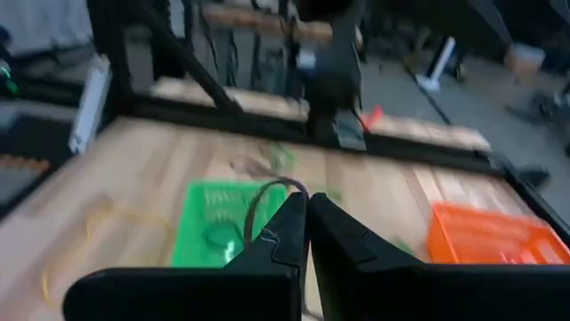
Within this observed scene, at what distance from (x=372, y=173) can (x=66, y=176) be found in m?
0.458

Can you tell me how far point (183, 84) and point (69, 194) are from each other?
1.257ft

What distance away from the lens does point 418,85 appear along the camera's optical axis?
354.2 centimetres

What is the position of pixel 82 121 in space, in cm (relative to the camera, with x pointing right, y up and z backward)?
(-30.6, 5.5, -43.7)

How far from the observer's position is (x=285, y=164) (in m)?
0.481

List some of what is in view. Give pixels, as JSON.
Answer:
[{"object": "thin dark band", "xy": [249, 219]}]

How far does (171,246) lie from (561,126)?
13.628ft

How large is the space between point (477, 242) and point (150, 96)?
58.7 cm

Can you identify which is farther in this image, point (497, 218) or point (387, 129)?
point (387, 129)

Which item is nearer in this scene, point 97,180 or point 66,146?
point 97,180

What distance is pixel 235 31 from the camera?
1498 mm

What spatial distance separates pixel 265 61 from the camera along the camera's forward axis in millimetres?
2531

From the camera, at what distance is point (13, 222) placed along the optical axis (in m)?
0.319

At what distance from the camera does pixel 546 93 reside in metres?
3.595

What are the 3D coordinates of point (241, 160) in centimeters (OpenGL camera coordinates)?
(-6.8, -0.5, -47.1)

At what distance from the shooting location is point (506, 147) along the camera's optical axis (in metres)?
2.522

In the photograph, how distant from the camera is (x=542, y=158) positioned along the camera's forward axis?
97.01 inches

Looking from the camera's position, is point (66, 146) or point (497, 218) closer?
point (497, 218)
